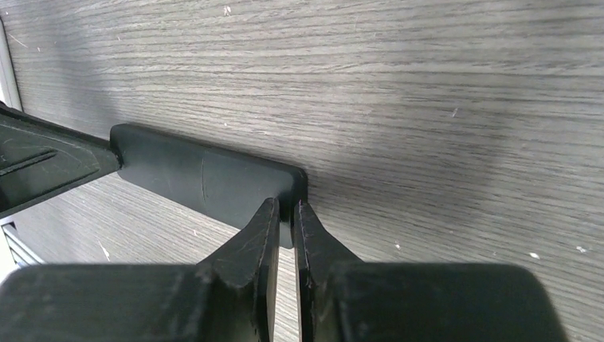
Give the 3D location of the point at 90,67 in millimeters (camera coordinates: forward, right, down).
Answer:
(235, -148, -72)

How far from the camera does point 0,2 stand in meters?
0.290

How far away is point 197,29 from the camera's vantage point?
0.537ft

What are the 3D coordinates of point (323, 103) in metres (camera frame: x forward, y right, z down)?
(0.136, 0.008, -0.027)

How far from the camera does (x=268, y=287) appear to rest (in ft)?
0.279

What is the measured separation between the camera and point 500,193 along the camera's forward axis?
0.360ft

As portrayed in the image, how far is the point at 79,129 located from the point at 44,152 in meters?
0.093

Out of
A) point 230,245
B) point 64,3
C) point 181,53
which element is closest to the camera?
point 230,245

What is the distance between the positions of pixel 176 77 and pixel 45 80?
0.610 ft

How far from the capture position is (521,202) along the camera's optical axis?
107 millimetres

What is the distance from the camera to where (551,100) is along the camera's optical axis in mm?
95

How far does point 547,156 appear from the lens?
0.325ft

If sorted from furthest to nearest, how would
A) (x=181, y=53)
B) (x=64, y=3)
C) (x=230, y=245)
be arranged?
1. (x=64, y=3)
2. (x=181, y=53)
3. (x=230, y=245)

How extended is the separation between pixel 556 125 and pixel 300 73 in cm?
8.7

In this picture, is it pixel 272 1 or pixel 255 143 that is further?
pixel 255 143

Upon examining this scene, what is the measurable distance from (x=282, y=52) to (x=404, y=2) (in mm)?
51

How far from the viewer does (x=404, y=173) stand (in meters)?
0.126

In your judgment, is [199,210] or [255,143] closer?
[255,143]

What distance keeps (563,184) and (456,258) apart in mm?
42

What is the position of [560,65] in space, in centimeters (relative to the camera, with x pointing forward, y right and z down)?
(9.1, 6.8, -2.8)

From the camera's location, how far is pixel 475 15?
99 millimetres

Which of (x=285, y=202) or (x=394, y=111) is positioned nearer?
(x=394, y=111)
